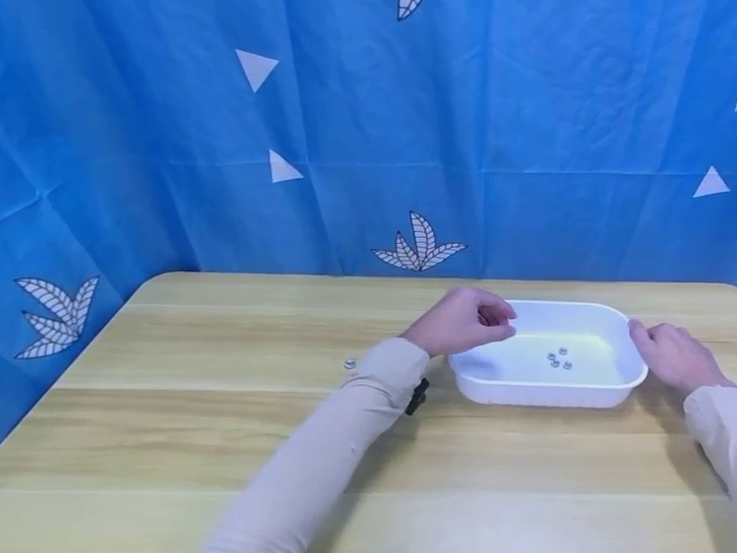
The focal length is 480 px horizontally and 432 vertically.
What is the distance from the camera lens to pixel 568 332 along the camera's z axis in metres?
0.67

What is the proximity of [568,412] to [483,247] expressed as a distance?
311 mm

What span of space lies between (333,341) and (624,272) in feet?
1.60

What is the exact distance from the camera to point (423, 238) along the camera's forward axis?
75.7cm

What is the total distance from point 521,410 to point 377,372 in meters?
0.22

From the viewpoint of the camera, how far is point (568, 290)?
0.73 metres

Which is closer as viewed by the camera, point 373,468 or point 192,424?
point 373,468

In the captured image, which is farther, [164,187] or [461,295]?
[164,187]

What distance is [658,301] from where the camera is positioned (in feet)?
2.29

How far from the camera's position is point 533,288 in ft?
2.46

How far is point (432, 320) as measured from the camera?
0.52 meters

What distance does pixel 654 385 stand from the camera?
1.840 feet

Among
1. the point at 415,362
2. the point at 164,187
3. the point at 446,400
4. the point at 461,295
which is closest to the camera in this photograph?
the point at 415,362

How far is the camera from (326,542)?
1.553ft

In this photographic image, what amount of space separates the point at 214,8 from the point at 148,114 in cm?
18.5

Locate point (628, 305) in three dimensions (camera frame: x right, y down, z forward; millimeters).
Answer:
(412, 50, 703)

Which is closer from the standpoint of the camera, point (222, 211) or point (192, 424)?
point (192, 424)

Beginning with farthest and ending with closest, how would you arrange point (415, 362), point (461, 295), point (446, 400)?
point (446, 400) → point (461, 295) → point (415, 362)

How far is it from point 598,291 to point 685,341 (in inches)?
8.96

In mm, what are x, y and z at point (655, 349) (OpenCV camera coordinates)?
(341, 98, 517)

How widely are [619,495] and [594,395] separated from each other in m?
0.13

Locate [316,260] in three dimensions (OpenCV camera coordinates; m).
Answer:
(-0.084, -0.030, 0.833)

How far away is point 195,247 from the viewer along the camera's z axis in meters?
0.85
